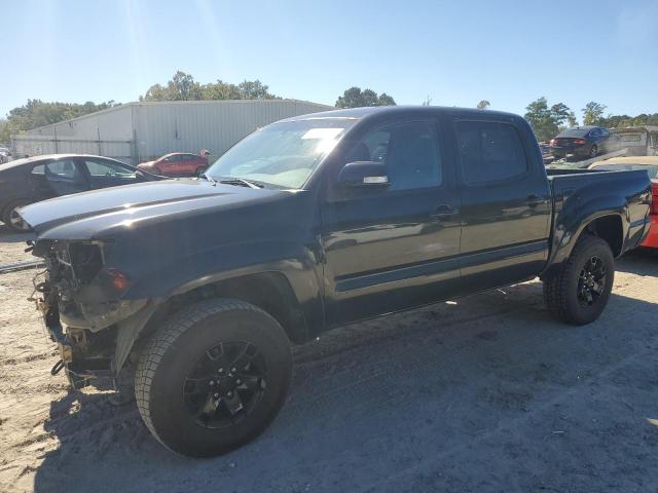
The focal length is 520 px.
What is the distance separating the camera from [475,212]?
12.8 feet

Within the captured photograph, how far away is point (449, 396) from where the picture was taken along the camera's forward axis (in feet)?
11.8

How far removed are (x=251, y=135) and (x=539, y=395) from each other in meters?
3.05

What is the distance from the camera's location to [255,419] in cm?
299

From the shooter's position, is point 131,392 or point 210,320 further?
point 131,392

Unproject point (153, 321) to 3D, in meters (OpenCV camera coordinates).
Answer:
(-0.97, 0.42, 2.86)

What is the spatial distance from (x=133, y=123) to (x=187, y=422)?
35.9 metres

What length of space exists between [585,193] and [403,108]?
214cm

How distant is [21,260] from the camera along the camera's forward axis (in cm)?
764

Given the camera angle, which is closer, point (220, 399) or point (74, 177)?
point (220, 399)

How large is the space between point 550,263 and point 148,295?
3.57 metres

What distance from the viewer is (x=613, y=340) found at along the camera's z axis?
4.64 m

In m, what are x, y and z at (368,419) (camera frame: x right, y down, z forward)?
(0.25, 1.11, 3.31)

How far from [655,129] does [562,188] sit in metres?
31.8

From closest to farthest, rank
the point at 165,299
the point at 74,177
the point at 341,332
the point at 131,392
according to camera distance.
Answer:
the point at 165,299 → the point at 131,392 → the point at 341,332 → the point at 74,177

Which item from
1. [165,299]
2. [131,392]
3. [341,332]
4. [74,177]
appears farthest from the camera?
[74,177]

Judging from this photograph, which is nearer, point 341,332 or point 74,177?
point 341,332

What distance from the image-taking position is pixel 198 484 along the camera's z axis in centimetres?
269

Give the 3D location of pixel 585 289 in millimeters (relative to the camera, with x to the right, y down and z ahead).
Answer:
(2488, 414, 4996)

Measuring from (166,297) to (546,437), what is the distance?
7.75ft

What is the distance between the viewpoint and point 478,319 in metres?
5.16

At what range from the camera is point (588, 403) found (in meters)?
3.51

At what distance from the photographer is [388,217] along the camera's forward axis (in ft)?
11.1
